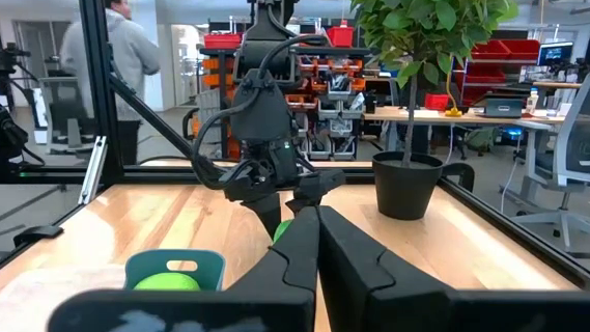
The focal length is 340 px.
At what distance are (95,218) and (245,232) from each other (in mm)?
258

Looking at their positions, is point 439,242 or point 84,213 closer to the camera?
point 439,242

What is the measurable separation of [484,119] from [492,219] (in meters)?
2.07

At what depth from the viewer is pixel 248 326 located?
0.04 metres

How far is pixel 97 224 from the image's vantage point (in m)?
0.53

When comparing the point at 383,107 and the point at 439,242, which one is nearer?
the point at 439,242

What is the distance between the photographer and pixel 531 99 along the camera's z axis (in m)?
2.65

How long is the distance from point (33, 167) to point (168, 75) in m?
4.45

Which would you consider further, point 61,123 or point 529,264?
point 61,123

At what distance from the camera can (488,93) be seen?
8.184ft

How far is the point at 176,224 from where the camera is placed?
539 millimetres

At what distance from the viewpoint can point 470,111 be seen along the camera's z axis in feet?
8.43

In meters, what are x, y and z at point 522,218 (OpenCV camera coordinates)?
(1.542, 0.356, 2.332)

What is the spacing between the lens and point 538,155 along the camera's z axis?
7.350 feet

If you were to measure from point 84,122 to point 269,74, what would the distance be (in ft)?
10.29

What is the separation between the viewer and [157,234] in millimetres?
507

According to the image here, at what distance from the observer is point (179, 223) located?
543 mm

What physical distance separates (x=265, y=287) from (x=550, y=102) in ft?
12.18

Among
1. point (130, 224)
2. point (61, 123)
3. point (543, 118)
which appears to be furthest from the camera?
point (61, 123)

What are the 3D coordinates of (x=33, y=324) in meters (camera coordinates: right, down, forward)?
(-0.250, 0.151, 0.310)

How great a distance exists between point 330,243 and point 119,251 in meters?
0.46

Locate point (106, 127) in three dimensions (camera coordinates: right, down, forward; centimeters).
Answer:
(-38.7, -8.0, 67.0)

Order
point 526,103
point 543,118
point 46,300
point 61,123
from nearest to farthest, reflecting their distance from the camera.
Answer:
point 46,300 < point 543,118 < point 526,103 < point 61,123
